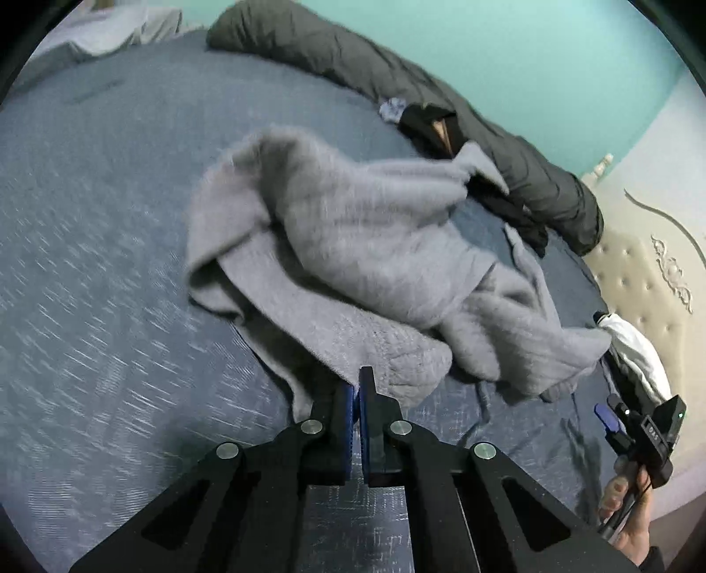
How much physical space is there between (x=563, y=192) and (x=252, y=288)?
1.214 m

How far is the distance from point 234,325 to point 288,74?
2.303ft

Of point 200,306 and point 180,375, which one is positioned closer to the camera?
point 180,375

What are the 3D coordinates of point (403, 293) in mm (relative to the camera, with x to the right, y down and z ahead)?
(28, -5, 151)

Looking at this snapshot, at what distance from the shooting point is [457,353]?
7.88 inches

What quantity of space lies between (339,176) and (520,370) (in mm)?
212

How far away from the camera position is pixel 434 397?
0.197 m

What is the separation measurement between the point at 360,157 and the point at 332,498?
0.406 metres

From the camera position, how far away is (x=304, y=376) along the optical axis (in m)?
0.138

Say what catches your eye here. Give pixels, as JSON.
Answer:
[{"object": "bed", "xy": [110, 221]}]

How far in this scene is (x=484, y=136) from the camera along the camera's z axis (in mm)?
727

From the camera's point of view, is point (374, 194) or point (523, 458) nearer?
point (374, 194)

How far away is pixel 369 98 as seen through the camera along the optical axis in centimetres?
63.1

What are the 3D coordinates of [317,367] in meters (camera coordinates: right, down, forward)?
(-0.019, 0.036, 0.143)

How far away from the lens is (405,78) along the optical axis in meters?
0.628

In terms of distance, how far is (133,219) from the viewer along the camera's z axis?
5.58 inches

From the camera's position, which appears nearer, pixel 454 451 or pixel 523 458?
pixel 454 451

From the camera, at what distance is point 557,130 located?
2.661 feet
